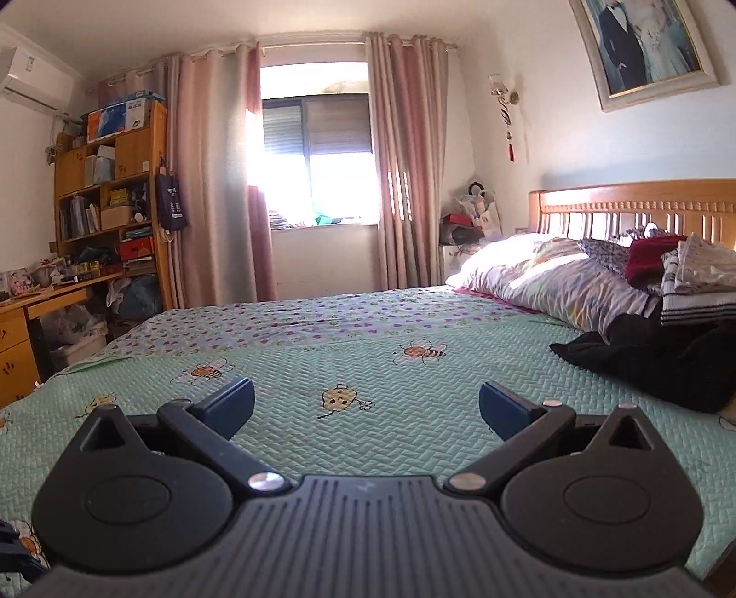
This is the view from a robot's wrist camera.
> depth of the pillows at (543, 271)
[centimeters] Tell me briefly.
114.5 centimeters, roughly.
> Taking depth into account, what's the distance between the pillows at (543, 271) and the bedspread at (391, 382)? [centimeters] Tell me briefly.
Roughly 76.6 centimeters.
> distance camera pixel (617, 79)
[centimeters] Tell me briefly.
106.5 centimeters or so.
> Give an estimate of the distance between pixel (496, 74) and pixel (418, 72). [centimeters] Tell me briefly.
Just about 72.8 centimeters.
